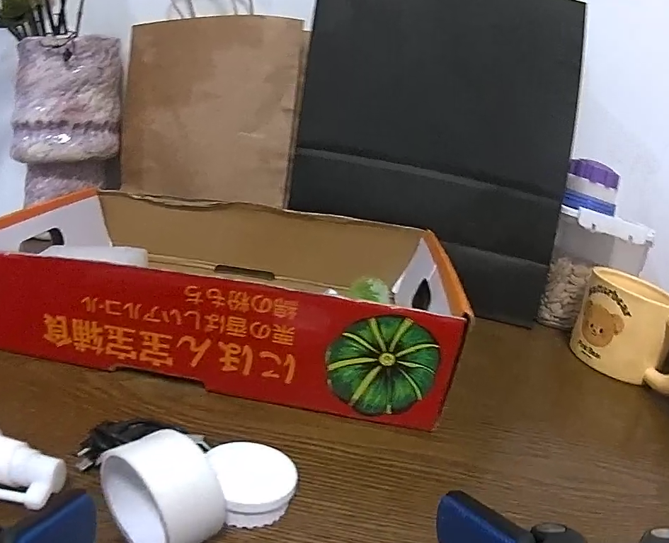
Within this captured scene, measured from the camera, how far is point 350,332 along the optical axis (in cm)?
26.6

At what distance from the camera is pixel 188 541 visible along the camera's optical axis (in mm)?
155

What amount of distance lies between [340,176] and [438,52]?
15.1 centimetres

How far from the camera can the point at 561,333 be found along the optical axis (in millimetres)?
500

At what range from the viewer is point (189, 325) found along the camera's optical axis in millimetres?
273

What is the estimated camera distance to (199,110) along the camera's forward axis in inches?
21.03

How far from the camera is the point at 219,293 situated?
26.5 centimetres

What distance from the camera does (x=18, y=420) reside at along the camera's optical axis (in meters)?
0.227

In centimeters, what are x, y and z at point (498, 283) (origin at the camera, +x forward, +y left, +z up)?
(48.4, -15.6, -0.7)

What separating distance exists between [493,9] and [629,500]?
0.410 metres

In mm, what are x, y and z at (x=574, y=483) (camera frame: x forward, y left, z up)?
(254, -137, -110)

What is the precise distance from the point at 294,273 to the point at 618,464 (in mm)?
327

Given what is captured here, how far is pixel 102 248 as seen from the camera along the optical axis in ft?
1.264

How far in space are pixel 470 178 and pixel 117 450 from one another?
39.5 centimetres

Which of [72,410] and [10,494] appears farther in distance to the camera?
[72,410]

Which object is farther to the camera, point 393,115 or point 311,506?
point 393,115

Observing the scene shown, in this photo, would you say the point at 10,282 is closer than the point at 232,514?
No

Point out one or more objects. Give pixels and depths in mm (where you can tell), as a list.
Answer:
- yellow bear mug (620, 329): 399 mm
- flat round white lid (255, 482): 197 mm
- tangled black cable (117, 433)
- white hollow cylinder cup (164, 493): 151 mm
- brown wooden table (550, 446): 290 mm
